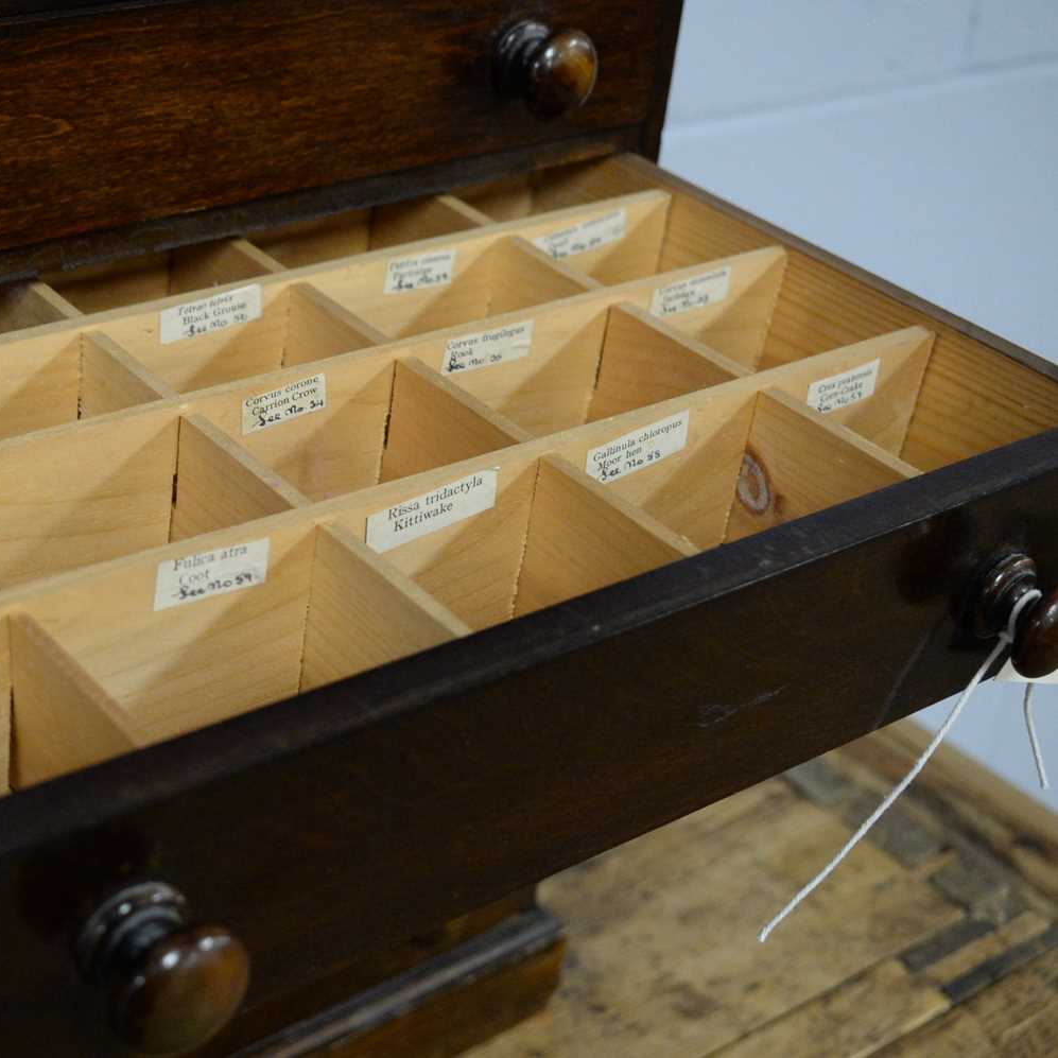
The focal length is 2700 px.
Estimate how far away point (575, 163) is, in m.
1.025
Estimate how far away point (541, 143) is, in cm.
98.8
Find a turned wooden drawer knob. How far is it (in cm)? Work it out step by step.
Location: (162, 969)
Opposite edges: (102, 904), (218, 1032)
Apparent size = √((218 − 102)² + (1032 − 904)²) = 173 px
True size ≈ 4.1 cm
Depth = focal length × true size ÷ apparent size = 2700 × 4.1 ÷ 173 = 64.0 cm
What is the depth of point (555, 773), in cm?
72.4
